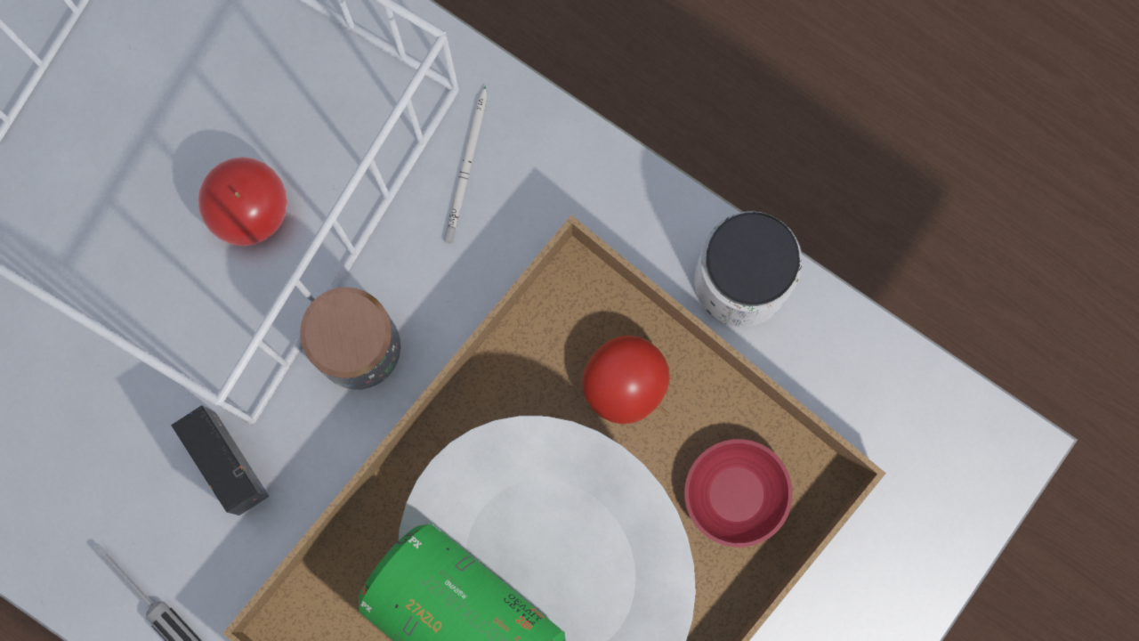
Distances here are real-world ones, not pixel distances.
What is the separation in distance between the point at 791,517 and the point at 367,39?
0.49m

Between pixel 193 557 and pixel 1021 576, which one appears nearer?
pixel 193 557

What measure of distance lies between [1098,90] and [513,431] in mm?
1023

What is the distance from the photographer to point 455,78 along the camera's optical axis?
7.105ft

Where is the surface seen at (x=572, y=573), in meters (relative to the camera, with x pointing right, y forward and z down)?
(0.002, 2.106, 0.185)

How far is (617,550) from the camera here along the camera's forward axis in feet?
6.86

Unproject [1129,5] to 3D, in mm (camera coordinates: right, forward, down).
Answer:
(562, 2891, -316)

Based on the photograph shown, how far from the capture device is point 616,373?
2.13m

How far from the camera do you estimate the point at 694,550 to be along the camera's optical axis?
218.1cm

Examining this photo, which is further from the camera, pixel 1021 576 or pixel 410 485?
pixel 1021 576

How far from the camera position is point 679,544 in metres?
2.06

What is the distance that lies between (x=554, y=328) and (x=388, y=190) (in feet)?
0.54

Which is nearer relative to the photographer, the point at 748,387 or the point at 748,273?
the point at 748,273

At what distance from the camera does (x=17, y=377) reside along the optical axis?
86.54 inches

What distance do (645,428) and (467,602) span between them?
8.84 inches

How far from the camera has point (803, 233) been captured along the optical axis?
2869 millimetres

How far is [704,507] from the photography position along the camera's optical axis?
7.137ft
